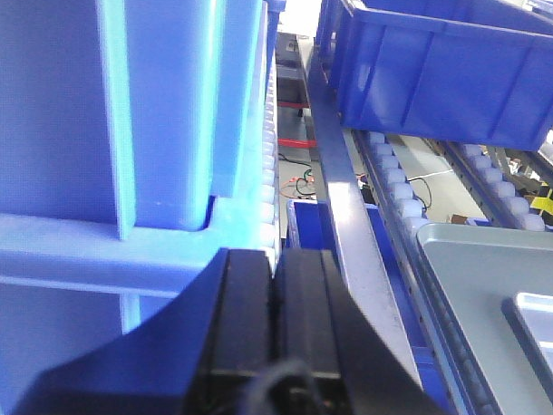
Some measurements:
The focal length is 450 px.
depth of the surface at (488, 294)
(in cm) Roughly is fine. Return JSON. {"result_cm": 41}
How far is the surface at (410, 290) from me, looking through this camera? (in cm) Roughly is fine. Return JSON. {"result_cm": 43}
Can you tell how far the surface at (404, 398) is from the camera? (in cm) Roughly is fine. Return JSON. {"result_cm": 7}
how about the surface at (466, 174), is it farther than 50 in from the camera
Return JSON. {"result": false}
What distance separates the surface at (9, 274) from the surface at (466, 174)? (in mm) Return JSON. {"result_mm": 681}
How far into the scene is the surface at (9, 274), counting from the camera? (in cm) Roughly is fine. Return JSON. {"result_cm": 18}
